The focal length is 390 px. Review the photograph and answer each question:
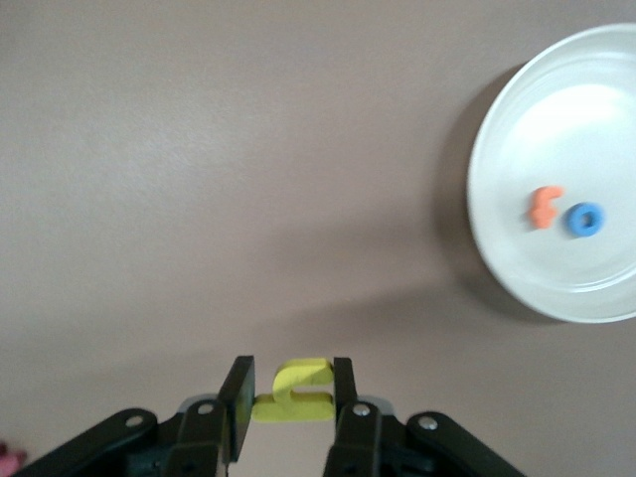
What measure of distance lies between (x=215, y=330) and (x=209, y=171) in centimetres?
11.6

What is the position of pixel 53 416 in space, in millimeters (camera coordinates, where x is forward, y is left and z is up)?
(287, 201, -133)

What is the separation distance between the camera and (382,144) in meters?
0.272

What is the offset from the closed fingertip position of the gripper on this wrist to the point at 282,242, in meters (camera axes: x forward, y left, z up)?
(0.114, 0.016, 0.058)

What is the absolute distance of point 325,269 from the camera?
11.11 inches

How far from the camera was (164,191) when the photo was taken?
0.269m

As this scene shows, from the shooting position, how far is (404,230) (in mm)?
281

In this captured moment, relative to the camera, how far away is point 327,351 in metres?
0.291

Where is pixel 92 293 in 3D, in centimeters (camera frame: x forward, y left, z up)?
(27.6, 16.5, -3.9)

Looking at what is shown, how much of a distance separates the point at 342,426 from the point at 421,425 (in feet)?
0.073

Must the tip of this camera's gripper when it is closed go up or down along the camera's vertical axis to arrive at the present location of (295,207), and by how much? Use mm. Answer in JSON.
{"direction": "up", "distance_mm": 83}

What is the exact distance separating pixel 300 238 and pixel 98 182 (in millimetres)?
146

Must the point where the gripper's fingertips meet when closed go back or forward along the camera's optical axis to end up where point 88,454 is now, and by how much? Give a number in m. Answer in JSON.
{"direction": "back", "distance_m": 0.067}

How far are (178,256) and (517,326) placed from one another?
261 millimetres

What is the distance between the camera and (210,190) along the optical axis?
270 mm

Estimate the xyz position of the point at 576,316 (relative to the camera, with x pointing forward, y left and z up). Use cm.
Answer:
(27.5, -18.5, -5.5)

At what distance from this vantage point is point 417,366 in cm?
29.6

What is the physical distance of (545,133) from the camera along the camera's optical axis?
0.272m

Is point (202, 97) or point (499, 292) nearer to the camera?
point (202, 97)

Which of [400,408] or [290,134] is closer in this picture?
[290,134]

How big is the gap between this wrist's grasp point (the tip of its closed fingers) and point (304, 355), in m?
0.130

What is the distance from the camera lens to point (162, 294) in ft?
0.914

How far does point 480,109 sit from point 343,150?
0.334 ft

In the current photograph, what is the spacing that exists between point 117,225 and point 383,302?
0.199 metres

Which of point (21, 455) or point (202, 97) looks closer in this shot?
point (202, 97)
